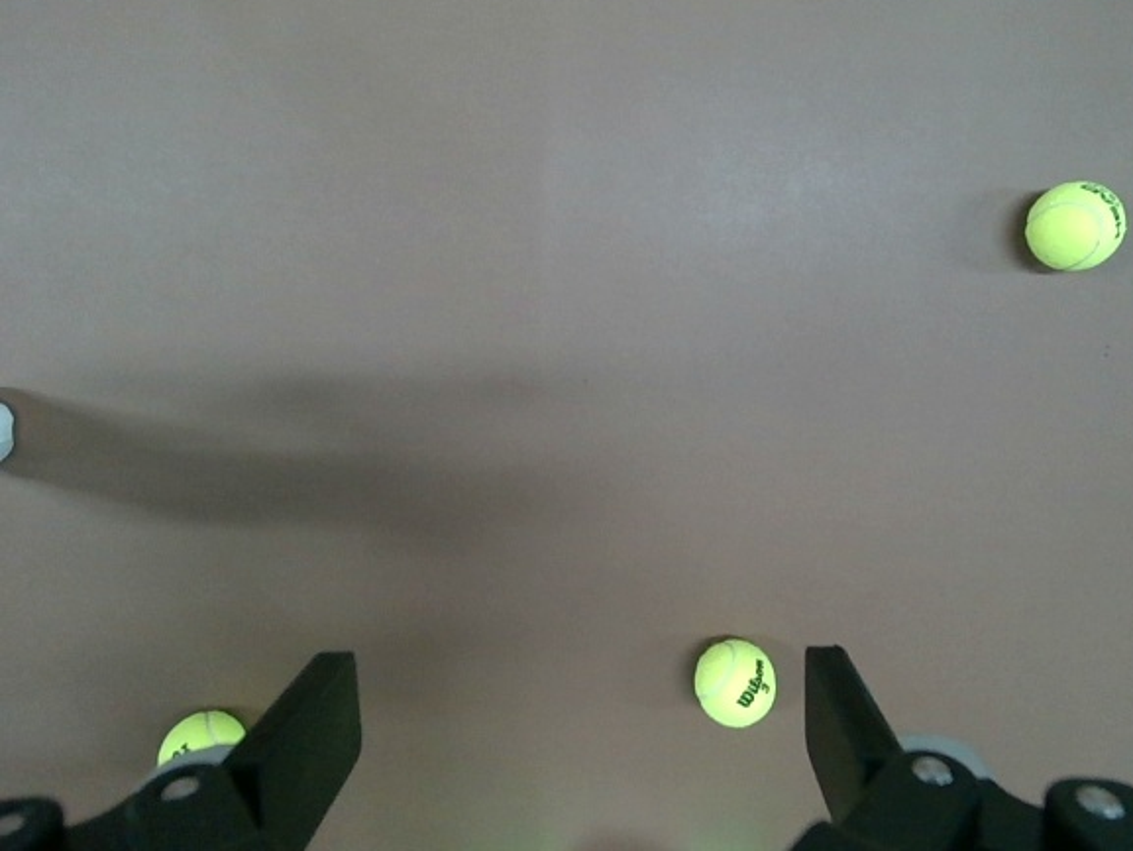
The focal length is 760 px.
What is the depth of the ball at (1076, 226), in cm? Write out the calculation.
Physical size ≈ 6.6 cm
Opposite edges: (1076, 181), (1076, 270)
Apparent size = 270 - 181 = 89 px
Distance from the camera = focal length * physical size / apparent size = 760 * 6.6 / 89 = 56.4 cm
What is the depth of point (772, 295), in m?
0.620
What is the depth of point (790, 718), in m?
0.679
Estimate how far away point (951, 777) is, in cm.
10.6
